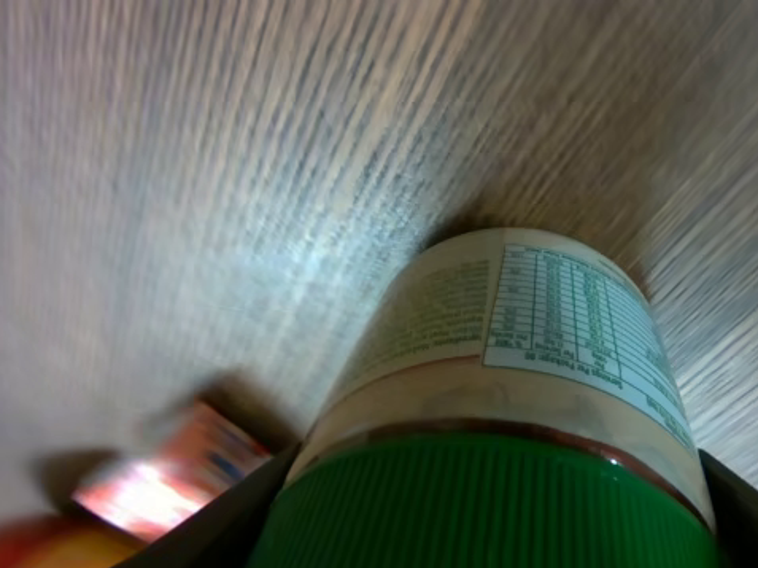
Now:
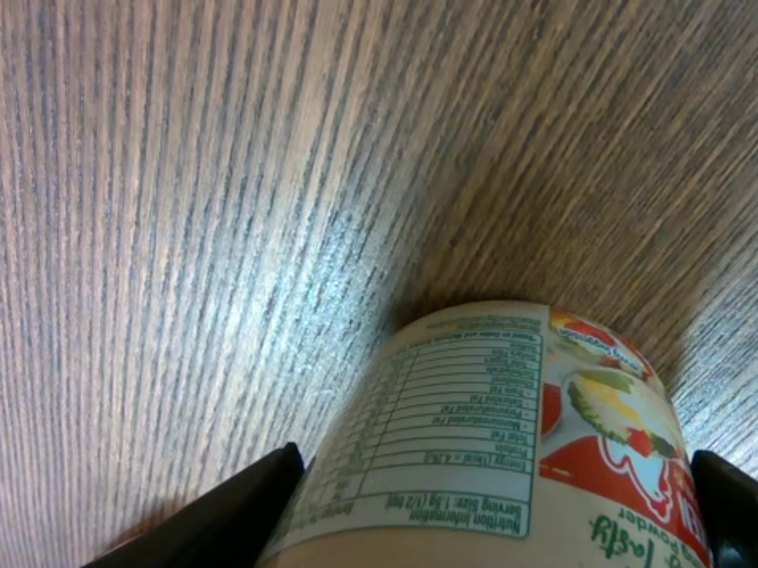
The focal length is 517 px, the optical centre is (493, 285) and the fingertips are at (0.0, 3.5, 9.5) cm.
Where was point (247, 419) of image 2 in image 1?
[326, 282]
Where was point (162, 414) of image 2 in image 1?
[238, 277]
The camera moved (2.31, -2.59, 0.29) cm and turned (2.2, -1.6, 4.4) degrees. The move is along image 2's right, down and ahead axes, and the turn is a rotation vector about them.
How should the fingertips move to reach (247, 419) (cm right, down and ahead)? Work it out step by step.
In image 1: (326, 282)
Lens distortion: small
Without the rotation = (326, 282) rotated by (-2.2, 1.6, -4.4) degrees = (343, 314)
Shift in y = 314 - 419 = -105 px
Pixels from centre = 314 - 285 = 29 px
Depth = (focal length * move down - pixels from centre * move ahead) / shift = (517 * (-2.59) - 29 * 0.29) / (-105) = (-1339.03 - 8.41) / (-105) = -1347.44 / (-105) = 12.8 cm
Right of the camera = (x - centre x) * depth / focal length = (247 - 493) * 12.8 / 517 = -6.1 cm
Down from the camera = (y - centre y) * depth / focal length = (419 - 285) * 12.8 / 517 = 3.3 cm
Offset = (right, down, depth) - fingertips = (-6.1, 3.3, 12.8) - (0.0, 3.5, 9.5) = (-6.1, -0.2, 3.3) cm
If I closed now, would that point be between the fingertips? no
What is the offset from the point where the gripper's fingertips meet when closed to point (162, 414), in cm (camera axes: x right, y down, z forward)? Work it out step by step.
In image 1: (238, 277)
Lens distortion: small
Without the rotation = (238, 277) rotated by (-2.2, 1.6, -4.4) degrees = (256, 316)
Shift in y = 316 - 414 = -98 px
Pixels from centre = 316 - 285 = 31 px
Depth = (focal length * move down - pixels from centre * move ahead) / shift = (517 * (-2.59) - 31 * 0.29) / (-98) = (-1339.03 - 8.99) / (-98) = -1348.02 / (-98) = 13.8 cm
Right of the camera = (x - centre x) * depth / focal length = (162 - 493) * 13.8 / 517 = -8.8 cm
Down from the camera = (y - centre y) * depth / focal length = (414 - 285) * 13.8 / 517 = 3.4 cm
Offset = (right, down, depth) - fingertips = (-8.8, 3.4, 13.8) - (0.0, 3.5, 9.5) = (-8.8, -0.1, 4.3) cm
If I closed now, would that point be between the fingertips? no
